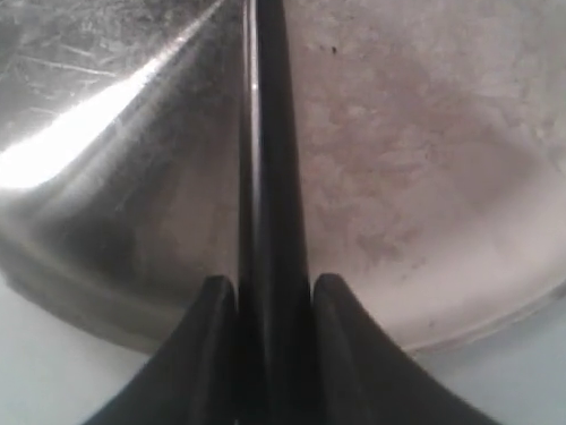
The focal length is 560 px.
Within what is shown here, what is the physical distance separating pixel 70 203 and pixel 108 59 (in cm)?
4.5

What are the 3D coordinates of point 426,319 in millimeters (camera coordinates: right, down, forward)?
(37, 27, 146)

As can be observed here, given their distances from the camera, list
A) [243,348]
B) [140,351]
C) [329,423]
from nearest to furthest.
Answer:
[329,423], [243,348], [140,351]

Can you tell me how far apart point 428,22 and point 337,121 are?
0.139 ft

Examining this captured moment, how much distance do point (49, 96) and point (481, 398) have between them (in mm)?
147

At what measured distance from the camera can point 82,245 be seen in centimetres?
15.3

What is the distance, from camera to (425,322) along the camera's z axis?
0.477 ft

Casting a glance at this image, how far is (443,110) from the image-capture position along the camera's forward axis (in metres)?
0.164

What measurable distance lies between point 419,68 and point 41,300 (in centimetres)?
12.4

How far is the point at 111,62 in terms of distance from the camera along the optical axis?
167 millimetres

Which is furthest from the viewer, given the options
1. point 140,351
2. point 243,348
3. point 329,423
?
point 140,351

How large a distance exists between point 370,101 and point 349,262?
0.158 feet

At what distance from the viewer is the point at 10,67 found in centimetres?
16.5

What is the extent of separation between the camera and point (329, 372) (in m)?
0.087

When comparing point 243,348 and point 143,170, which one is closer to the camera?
point 243,348

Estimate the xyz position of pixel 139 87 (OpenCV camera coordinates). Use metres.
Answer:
(-0.043, -0.037, 0.165)

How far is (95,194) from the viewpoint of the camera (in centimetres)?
15.8

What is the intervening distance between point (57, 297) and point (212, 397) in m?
0.078

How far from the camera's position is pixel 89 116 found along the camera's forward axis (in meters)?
0.163

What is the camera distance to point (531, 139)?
0.532ft

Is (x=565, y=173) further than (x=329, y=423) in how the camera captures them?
Yes

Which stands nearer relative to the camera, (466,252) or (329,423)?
(329,423)

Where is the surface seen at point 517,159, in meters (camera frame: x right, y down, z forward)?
(0.066, -0.015, 0.161)
